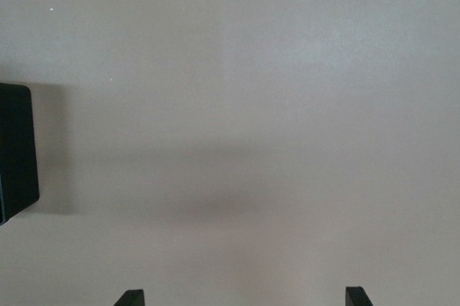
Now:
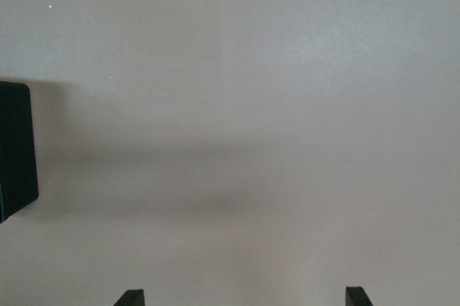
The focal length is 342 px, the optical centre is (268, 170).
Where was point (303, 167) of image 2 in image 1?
[302, 168]
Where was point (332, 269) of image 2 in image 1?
[332, 270]
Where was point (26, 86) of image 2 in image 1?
[28, 88]
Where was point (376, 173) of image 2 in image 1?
[375, 174]
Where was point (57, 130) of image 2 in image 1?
[58, 132]
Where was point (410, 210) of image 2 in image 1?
[409, 211]
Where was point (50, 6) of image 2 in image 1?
[51, 8]
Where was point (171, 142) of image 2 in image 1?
[171, 144]
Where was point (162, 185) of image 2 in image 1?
[162, 186]
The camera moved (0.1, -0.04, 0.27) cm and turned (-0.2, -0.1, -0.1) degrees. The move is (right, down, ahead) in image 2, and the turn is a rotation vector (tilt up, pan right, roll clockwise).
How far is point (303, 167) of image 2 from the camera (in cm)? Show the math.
Same point in image 1: (302, 168)
Lens distortion: small
With the camera's turn undone = (302, 168) rotated by (0.2, 0.1, 0.1) degrees = (303, 167)
Shift in x = 303 - 303 = 0 px, too small to triangulate
Depth by eye ≈ 63.1 cm
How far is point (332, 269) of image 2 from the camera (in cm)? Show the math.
Same point in image 1: (332, 270)
Lens distortion: small
With the camera's turn undone = (332, 270) rotated by (0.2, 0.1, 0.1) degrees = (332, 269)
Shift in x = 332 - 332 = 0 px, too small to triangulate
Depth by eye ≈ 67.9 cm
